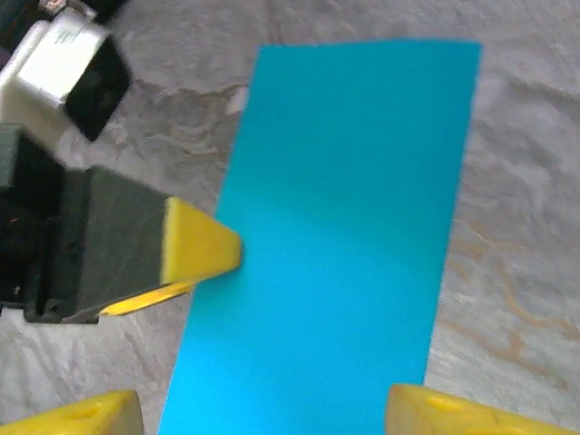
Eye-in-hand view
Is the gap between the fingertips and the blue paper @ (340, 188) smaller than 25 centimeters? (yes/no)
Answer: yes
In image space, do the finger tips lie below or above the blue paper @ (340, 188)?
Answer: below
